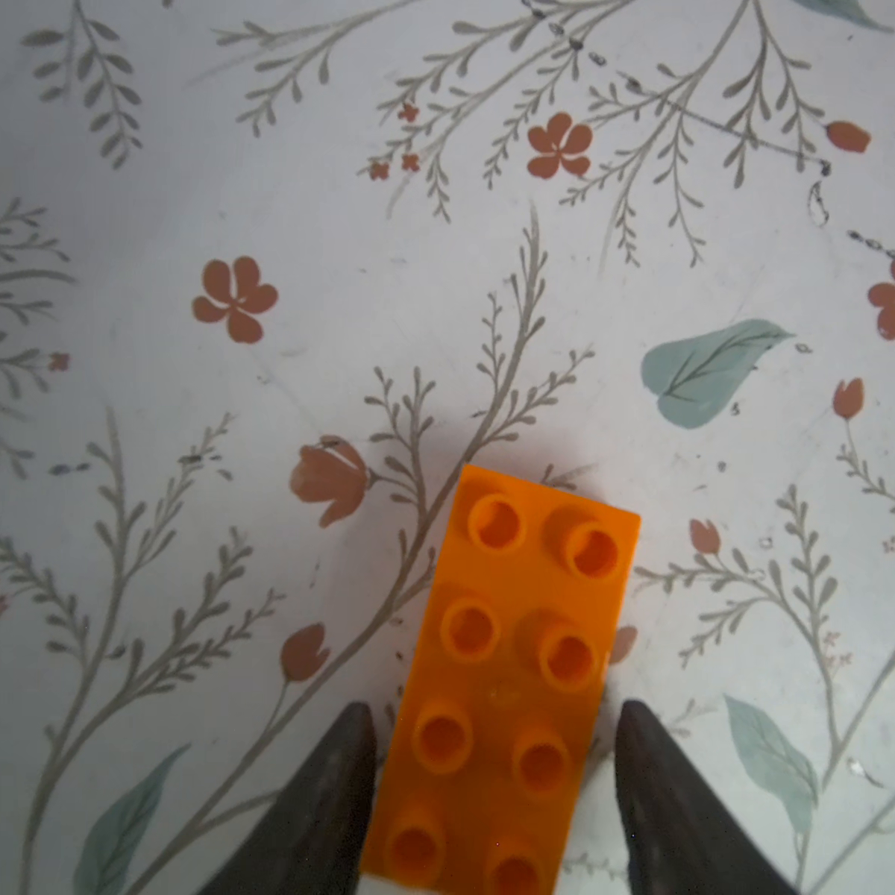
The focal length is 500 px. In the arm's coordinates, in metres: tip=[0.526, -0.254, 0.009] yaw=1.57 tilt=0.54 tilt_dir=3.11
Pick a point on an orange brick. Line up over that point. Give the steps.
Orange brick: at (514, 680)
Spot straight below the gripper: (504, 725)
Gap right in the image ≈ 0.001 m
Gap up in the image ≈ 0.014 m
Image right, in the arm's axes = (cos(yaw), sin(yaw)) = (cos(1.57), sin(1.57)) = (0.001, 1.000)
Image up, in the arm's axes = (-sin(yaw), cos(yaw)) = (-1.000, 0.001)
Move = gap right × image right + gap up × image up = 0.001 × (0.001, 1.000) + 0.014 × (-1.000, 0.001) = (-0.014, 0.001) m
Target = tip + move = (0.526, -0.254) + (-0.014, 0.001) = (0.512, -0.253) m
Distance to move = √((-0.014)² + 0.001²) = 0.014 m
Lined up already (within 0.02 m)? 0.014 < 0.02, so yes
